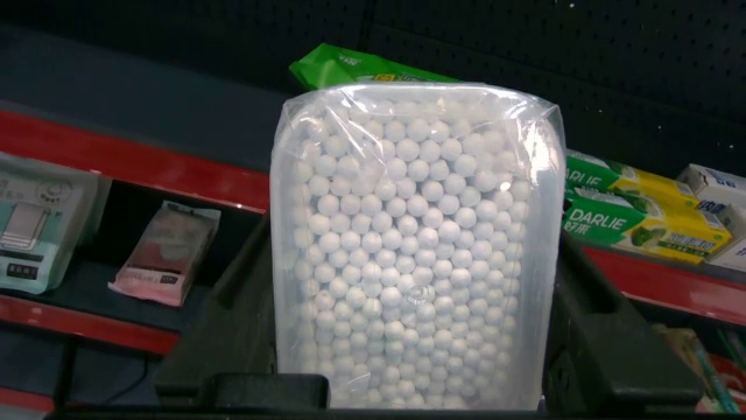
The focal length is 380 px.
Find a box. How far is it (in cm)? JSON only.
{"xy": [638, 223], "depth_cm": 37.1}
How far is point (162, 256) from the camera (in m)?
0.71
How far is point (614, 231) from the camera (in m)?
0.38
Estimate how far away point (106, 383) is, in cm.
89.6
